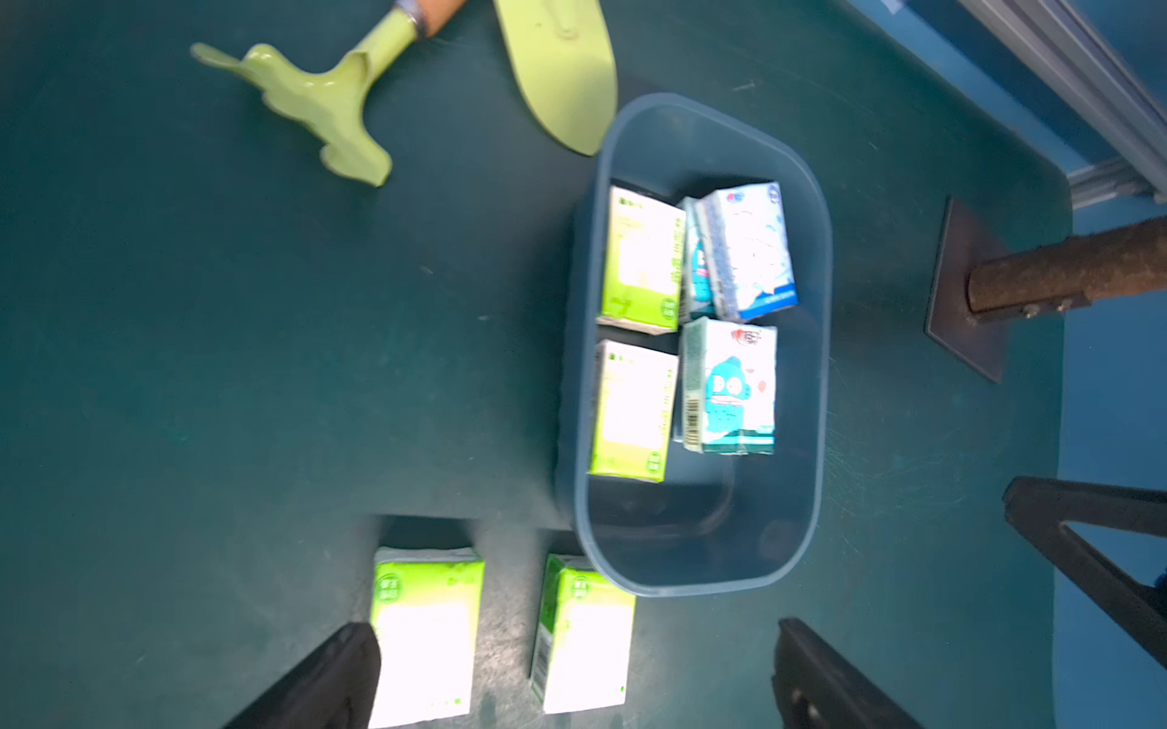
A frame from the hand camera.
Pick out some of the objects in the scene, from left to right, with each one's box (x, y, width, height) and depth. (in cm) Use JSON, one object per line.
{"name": "green hand trowel", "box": [191, 0, 274, 187], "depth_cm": 19.3}
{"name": "green and white box", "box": [369, 548, 115, 181], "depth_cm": 19.4}
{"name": "green hand trowel", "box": [494, 0, 123, 156], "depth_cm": 24.2}
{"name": "green and white box", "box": [530, 555, 106, 159], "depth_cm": 22.6}
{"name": "gray plastic bin", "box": [555, 94, 277, 503], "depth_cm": 27.9}
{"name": "green and white box", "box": [590, 340, 89, 142], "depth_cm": 23.7}
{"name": "green and white box", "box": [597, 186, 89, 148], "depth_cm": 23.8}
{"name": "teal and white box", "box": [680, 197, 35, 127], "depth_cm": 25.5}
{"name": "teal and white box", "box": [681, 318, 96, 136], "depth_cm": 23.5}
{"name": "teal and white box", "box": [700, 182, 97, 141], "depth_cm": 23.9}

